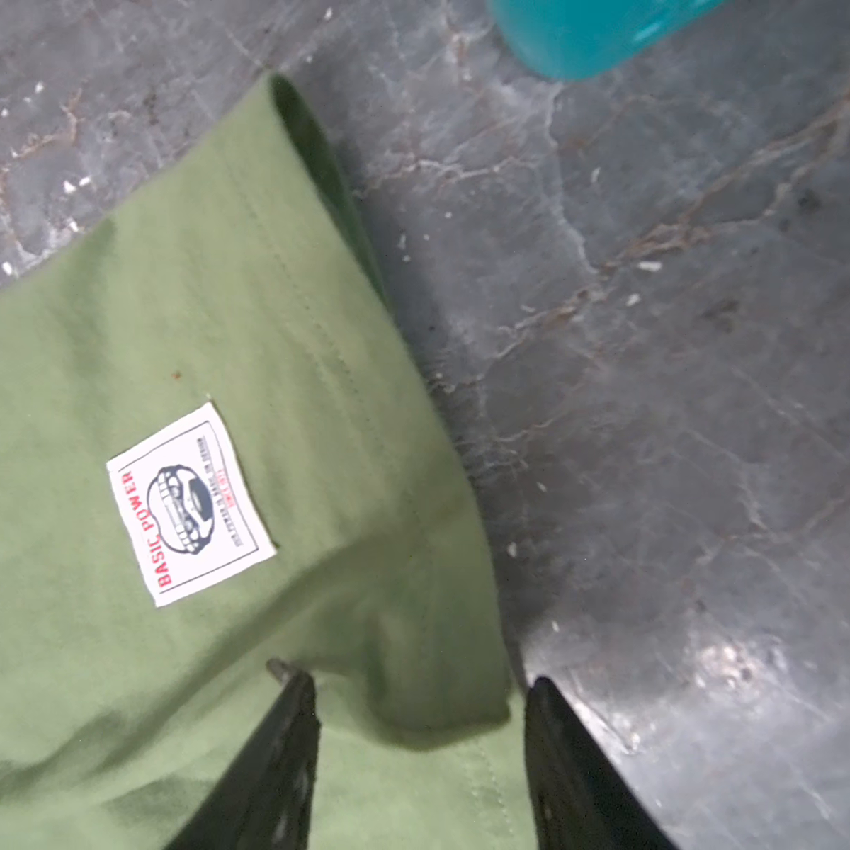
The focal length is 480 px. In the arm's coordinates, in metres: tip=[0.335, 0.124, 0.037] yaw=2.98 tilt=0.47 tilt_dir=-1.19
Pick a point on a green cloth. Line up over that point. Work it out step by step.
Green cloth: pixel (1, 706)
Where the gripper would land: (449, 630)
Error right in the image ≈ -0.136 m
Error up in the image ≈ -0.033 m
Image right, in the arm's axes = (cos(yaw), sin(yaw)) = (cos(2.98), sin(2.98)) = (-0.987, 0.161)
Image up, in the arm's axes = (-sin(yaw), cos(yaw)) = (-0.161, -0.987)
Move = error right × image right + error up × image up = -0.136 × (-0.987, 0.161) + (-0.033) × (-0.161, -0.987) = (0.140, 0.011) m
Target = tip + move = (0.335, 0.124) + (0.140, 0.011) = (0.475, 0.135) m
Length of the move = √(0.140² + 0.011²) = 0.140 m
Already lined up (within 0.02 m)? 0.140 ≥ 0.02, so no
